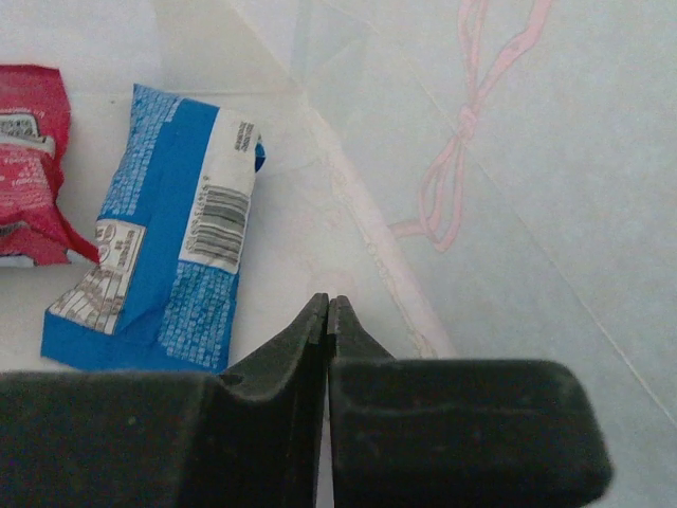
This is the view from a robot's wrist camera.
* **spatial distance point (88,216) to the blue snack packet at (169,254) (inches):** 2
* **estimated depth of the blue snack packet at (169,254) (inches):** 6
* **point (181,195) to point (55,345) straight line (inches):** 3
* **depth of point (106,363) (inches):** 6
* **nearer of point (55,345) and point (181,195):** point (55,345)
* **point (21,252) camera depth (inches):** 6
* **point (0,276) z-depth (inches):** 6
* **point (88,216) camera depth (inches):** 7
